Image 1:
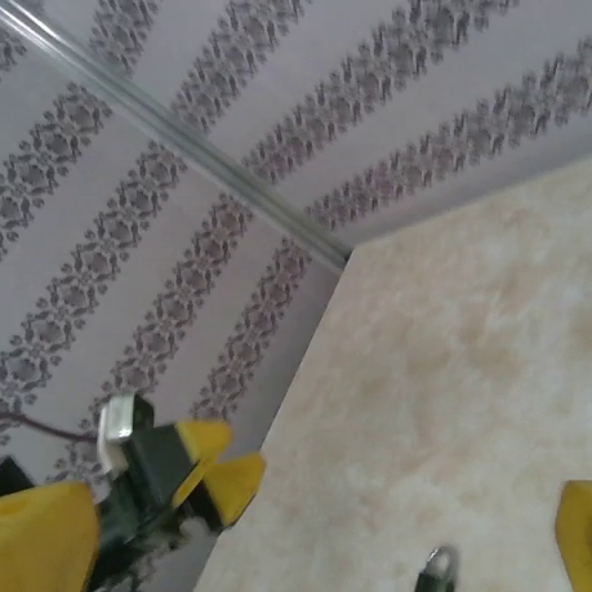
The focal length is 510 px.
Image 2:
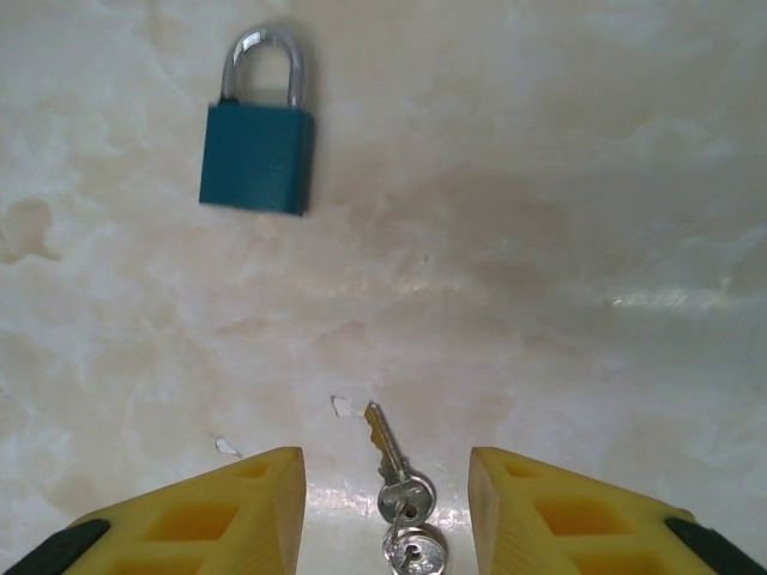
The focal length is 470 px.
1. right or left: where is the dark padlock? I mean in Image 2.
left
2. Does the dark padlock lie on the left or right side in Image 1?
right
